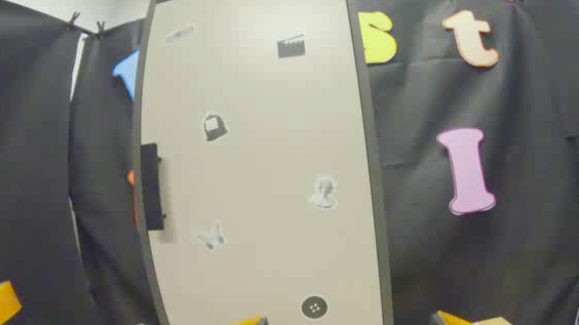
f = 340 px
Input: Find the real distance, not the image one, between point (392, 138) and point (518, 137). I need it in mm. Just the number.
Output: 449
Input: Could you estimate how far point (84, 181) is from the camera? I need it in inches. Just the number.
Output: 41.7
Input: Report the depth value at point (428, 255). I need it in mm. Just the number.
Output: 951
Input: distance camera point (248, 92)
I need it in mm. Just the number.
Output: 511
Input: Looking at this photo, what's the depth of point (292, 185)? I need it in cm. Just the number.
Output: 48.4
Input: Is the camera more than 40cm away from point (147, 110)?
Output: yes
